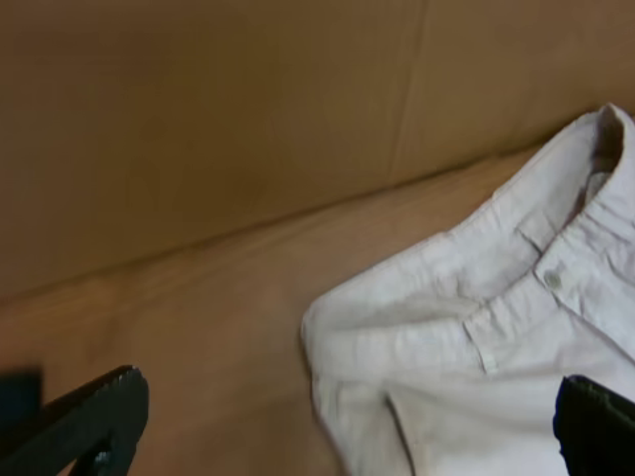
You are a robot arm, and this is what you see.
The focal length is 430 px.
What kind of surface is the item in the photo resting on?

A plain brown surface

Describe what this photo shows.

A pale, off-white piece of fabric with seams and a small button lies folded on a brown surface. Dark gripper fingers show at the lower left and lower right edges. A brown upright panel or backing fills the upper part of the view.

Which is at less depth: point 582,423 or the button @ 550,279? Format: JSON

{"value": "point 582,423"}

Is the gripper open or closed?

Open

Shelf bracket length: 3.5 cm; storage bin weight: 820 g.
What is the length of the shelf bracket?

3.5 cm

